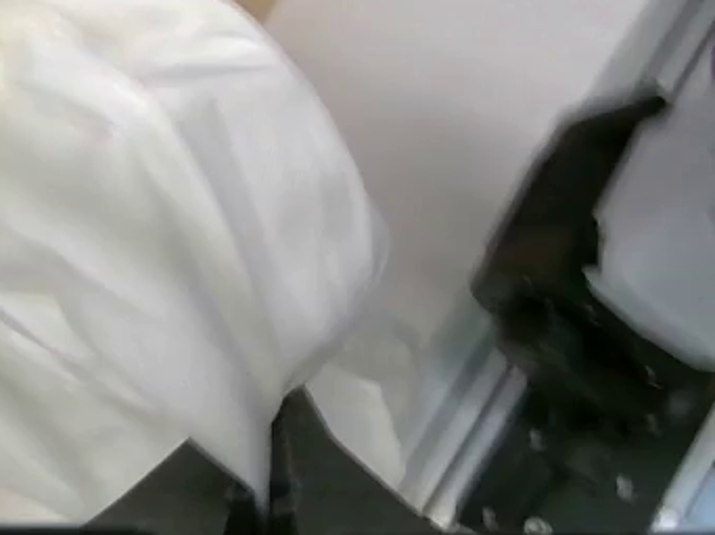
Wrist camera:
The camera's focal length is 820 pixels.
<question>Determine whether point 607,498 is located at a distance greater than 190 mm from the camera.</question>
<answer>Yes</answer>
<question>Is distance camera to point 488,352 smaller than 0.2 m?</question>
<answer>No</answer>
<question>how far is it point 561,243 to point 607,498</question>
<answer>~15.0 cm</answer>
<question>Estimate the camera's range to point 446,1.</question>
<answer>~47.1 cm</answer>
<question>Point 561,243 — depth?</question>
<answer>~24.0 cm</answer>
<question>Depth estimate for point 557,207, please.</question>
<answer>~25.2 cm</answer>
